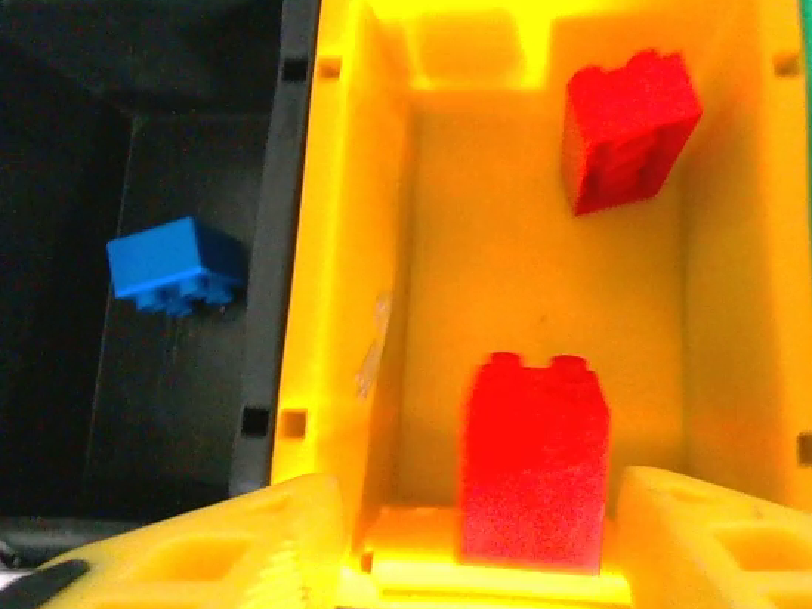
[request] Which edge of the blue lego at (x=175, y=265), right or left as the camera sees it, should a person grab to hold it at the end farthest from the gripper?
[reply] left
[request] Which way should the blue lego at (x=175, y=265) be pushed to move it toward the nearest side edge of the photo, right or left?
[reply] left
